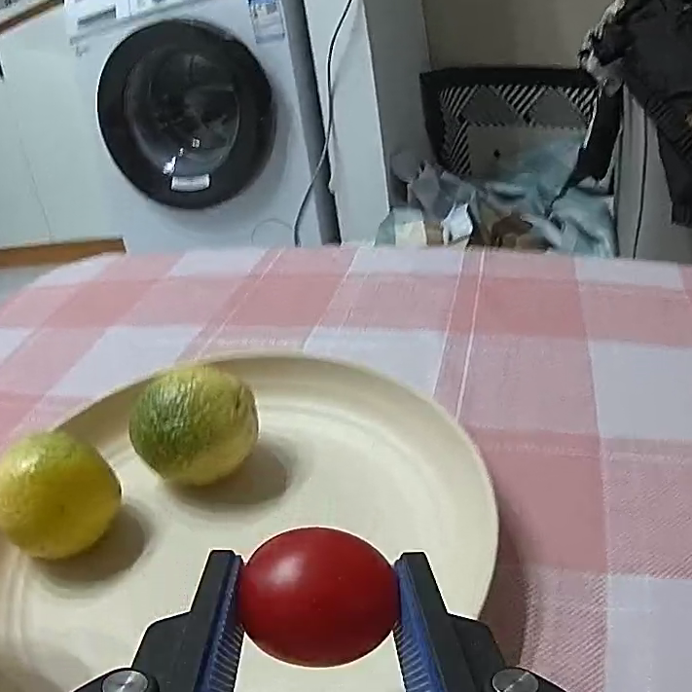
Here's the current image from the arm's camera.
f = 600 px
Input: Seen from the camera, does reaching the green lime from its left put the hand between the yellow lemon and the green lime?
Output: yes
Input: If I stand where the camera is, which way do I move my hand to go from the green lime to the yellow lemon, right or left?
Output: left
